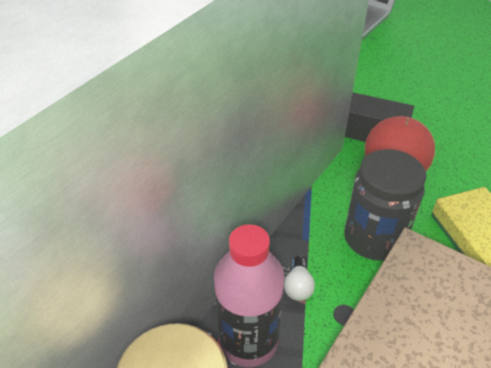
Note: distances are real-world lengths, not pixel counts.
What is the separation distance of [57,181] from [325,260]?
35.7 cm

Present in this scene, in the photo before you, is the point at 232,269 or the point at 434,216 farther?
the point at 434,216

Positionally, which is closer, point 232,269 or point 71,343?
point 71,343

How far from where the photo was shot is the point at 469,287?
1.461 feet

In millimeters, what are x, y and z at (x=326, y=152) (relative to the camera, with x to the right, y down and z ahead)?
(99, -38, 631)

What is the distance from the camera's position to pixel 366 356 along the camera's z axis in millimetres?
401

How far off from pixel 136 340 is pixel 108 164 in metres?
0.15

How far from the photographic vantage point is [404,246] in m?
0.48

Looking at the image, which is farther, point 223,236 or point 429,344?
point 223,236

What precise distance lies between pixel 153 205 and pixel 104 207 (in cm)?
4.9

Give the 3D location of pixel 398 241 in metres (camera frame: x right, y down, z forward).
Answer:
(0.143, 0.053, 0.481)

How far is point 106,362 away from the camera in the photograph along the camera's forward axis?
38.2 centimetres

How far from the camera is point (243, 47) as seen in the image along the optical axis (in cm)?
36.3

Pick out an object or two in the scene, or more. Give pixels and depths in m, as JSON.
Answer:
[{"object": "coin", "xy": [342, 313], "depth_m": 0.510}, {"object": "bottle", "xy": [248, 298], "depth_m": 0.396}]

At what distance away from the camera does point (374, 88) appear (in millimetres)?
780

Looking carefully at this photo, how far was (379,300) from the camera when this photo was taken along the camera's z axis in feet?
1.43

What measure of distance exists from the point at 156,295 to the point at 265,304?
87 mm

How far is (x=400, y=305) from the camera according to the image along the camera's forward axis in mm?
433
